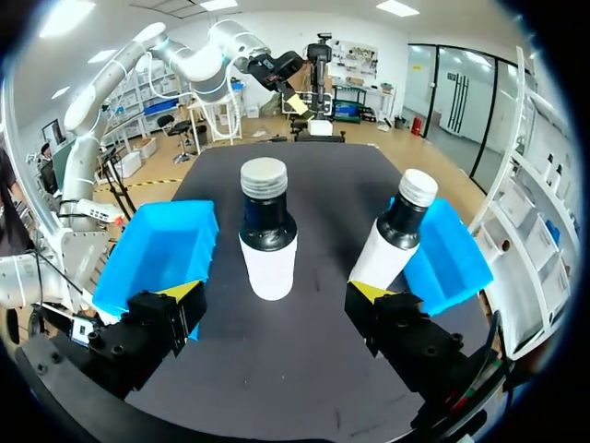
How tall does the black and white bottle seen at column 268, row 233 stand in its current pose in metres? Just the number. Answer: 0.20
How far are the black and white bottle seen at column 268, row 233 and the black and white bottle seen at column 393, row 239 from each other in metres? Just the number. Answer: 0.13
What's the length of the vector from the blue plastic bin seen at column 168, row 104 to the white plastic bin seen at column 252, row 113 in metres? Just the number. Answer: 1.85
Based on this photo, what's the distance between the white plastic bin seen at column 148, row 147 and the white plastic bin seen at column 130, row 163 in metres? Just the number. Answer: 0.52
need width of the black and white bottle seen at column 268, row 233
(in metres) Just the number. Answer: 0.06
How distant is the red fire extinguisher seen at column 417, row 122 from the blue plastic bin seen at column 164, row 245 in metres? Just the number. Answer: 4.61
